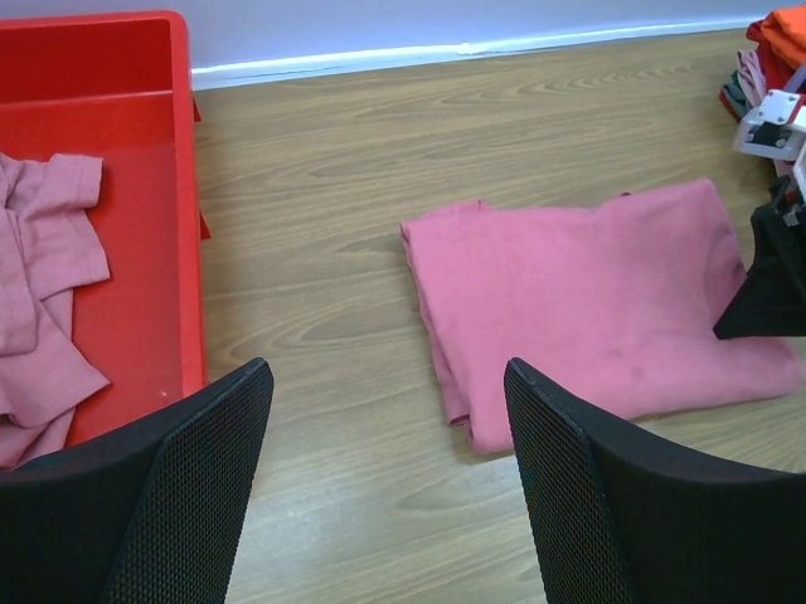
The z-distance from the camera to the pink cloth at pixel (608,296) is 44.2 centimetres.
The pink cloth at pixel (608,296) lies to the gripper's right.
